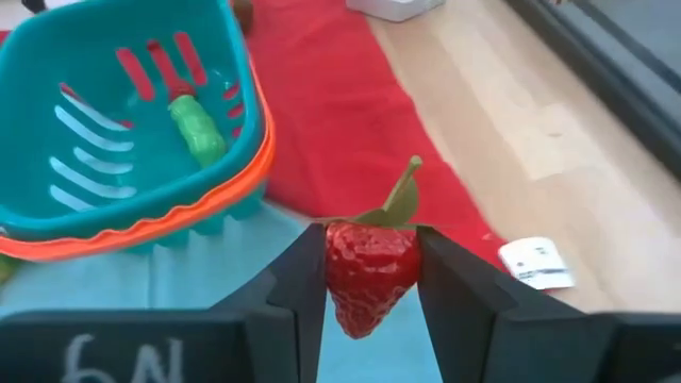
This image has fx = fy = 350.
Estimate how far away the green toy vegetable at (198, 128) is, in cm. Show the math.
Physical size: about 2.8 cm
Edges: (183, 137), (212, 120)
Size in the image = sqrt((212 - 183)^2 + (137 - 120)^2) = 34 px
Distance = focal length * physical size / size in the image = 350 * 2.8 / 34 = 28.8 cm
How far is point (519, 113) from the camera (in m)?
0.311
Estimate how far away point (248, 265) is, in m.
0.256
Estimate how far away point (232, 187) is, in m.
0.192
